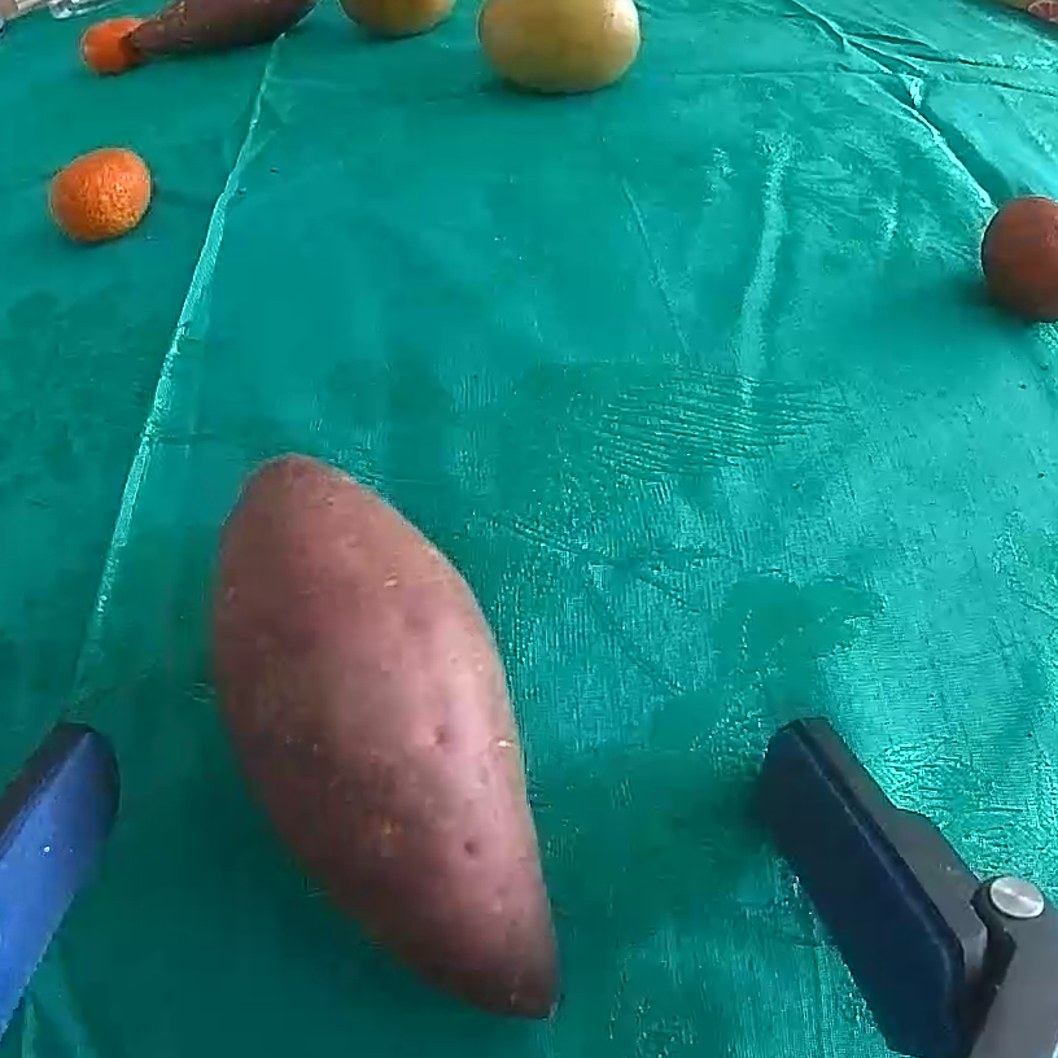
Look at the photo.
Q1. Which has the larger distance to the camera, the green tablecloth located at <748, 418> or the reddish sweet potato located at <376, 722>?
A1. The green tablecloth is farther.

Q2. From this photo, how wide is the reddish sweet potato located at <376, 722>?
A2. About 3.6 cm.

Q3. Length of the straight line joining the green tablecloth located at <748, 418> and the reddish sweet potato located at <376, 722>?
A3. approx 10.4 cm

